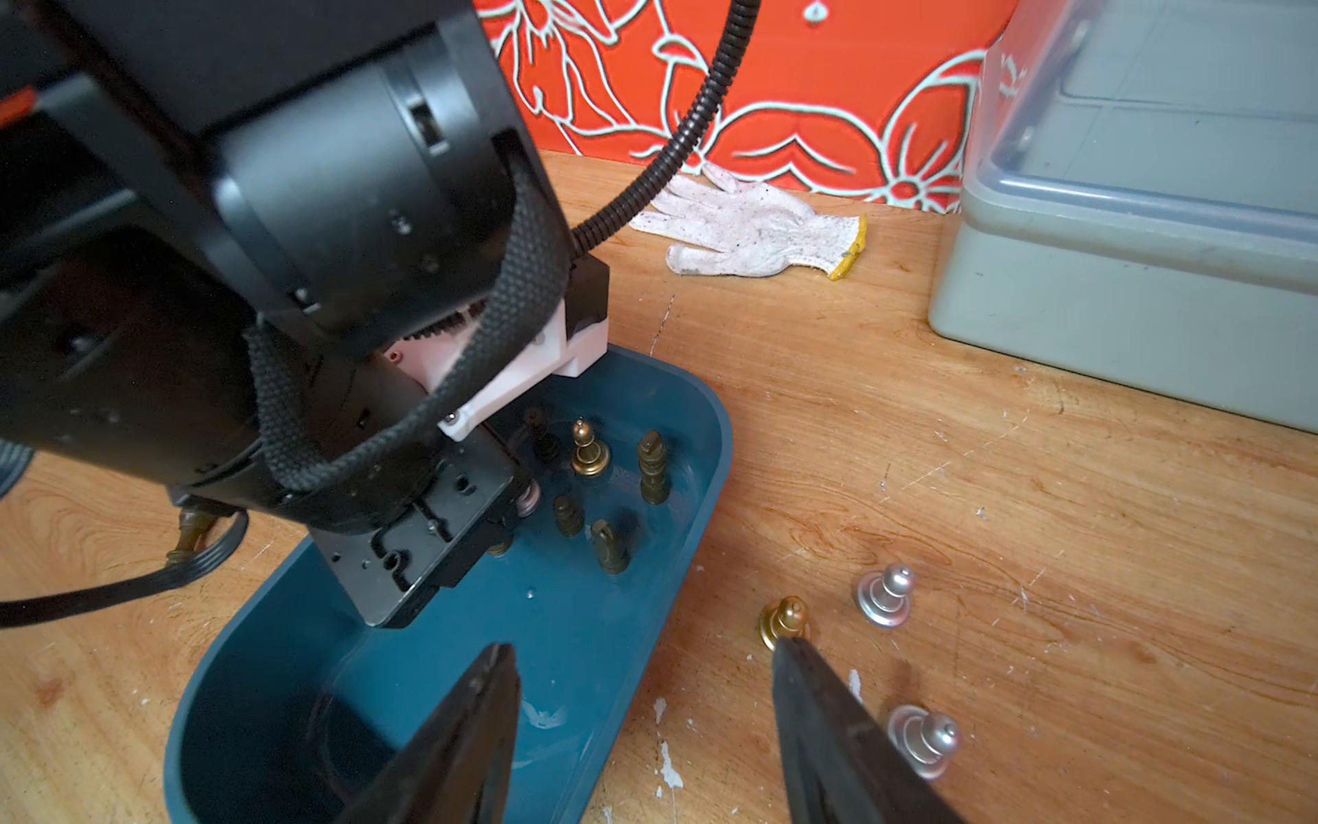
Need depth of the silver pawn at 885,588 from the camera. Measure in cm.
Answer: ~21.4 cm.
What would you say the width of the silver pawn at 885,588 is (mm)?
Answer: ~27 mm.
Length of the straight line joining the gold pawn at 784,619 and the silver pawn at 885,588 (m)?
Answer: ~0.051 m.
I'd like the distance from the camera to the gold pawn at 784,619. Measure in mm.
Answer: ~205 mm.
